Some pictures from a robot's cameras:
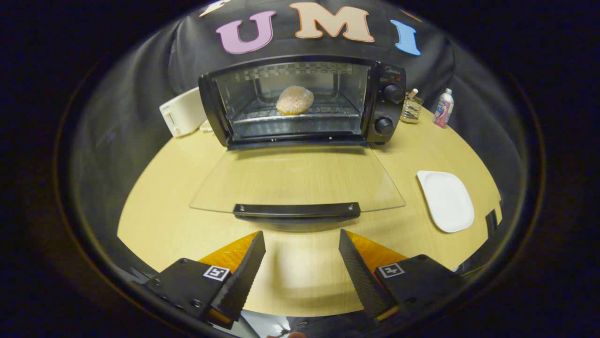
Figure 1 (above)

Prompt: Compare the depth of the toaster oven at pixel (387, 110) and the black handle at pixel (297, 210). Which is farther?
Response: toaster oven

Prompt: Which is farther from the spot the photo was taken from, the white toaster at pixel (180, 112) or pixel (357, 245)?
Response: white toaster at pixel (180, 112)

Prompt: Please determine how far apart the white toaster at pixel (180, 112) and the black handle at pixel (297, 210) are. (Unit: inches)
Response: 19.8

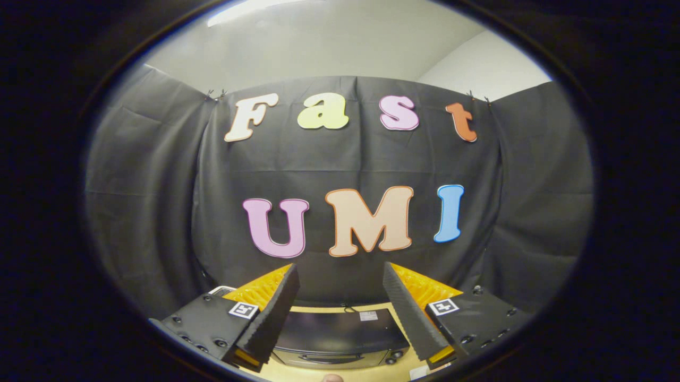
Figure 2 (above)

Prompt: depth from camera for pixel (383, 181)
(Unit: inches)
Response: 27.5

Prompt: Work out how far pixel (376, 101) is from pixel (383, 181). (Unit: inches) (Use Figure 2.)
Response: 17.9

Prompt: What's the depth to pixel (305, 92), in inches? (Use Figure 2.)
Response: 28.0

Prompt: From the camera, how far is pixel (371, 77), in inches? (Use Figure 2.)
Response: 28.2

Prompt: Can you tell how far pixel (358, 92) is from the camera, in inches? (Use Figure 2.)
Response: 27.9

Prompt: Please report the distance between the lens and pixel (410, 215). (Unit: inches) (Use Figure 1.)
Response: 7.0

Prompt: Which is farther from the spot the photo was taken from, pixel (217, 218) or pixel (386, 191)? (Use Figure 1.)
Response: pixel (386, 191)

